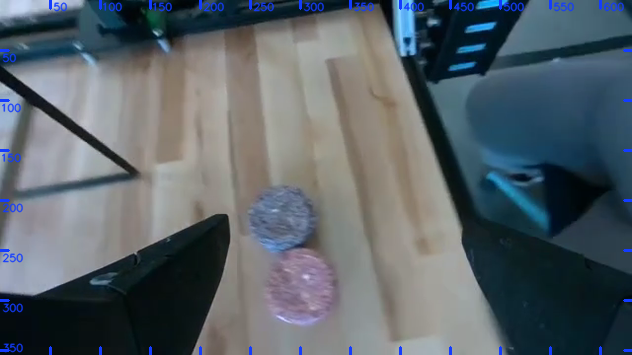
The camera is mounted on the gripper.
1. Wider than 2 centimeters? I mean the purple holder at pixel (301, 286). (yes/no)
Yes
